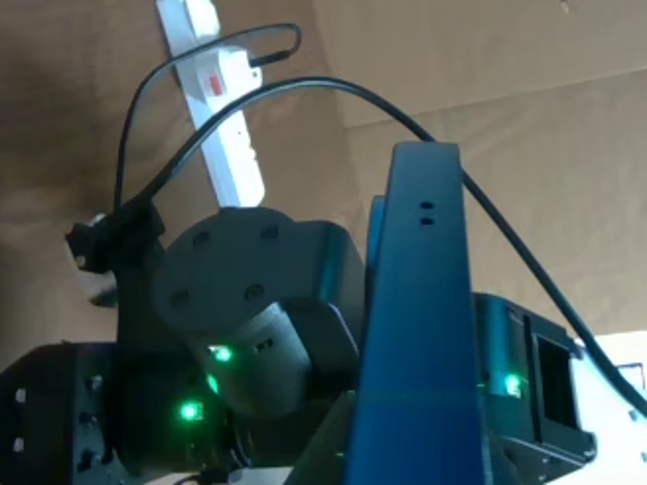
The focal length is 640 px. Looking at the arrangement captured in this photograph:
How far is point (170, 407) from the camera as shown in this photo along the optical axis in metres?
0.287

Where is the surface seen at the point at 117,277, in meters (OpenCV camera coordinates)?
(-0.096, 0.016, 0.322)

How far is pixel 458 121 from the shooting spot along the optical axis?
931 millimetres

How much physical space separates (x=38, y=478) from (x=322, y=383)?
0.413 ft

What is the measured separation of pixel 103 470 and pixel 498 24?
782 mm

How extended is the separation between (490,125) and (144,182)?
1.846ft

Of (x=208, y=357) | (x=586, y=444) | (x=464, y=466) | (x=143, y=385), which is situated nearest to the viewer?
(x=464, y=466)

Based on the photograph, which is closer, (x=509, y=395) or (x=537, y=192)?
(x=509, y=395)

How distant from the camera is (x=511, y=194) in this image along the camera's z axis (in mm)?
937

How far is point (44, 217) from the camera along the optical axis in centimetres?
42.7

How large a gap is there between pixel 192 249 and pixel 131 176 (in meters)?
0.290

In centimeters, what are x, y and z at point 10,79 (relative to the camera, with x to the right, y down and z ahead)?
(-19.1, -10.1, 41.7)

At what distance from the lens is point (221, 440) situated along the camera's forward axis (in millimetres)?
283

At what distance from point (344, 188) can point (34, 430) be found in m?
0.723

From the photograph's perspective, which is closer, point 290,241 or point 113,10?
point 290,241

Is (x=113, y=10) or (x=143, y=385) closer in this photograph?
(x=143, y=385)

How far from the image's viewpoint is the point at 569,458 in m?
0.249

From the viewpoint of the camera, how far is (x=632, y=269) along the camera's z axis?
0.914m

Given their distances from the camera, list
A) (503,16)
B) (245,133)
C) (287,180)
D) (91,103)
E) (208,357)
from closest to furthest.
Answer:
(208,357) → (91,103) → (245,133) → (287,180) → (503,16)

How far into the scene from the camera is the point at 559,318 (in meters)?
0.946

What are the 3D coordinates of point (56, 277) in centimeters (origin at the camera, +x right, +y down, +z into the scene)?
(-16.6, 2.1, 43.1)

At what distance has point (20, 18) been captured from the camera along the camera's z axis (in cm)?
43.0

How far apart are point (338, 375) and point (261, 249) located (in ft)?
0.182
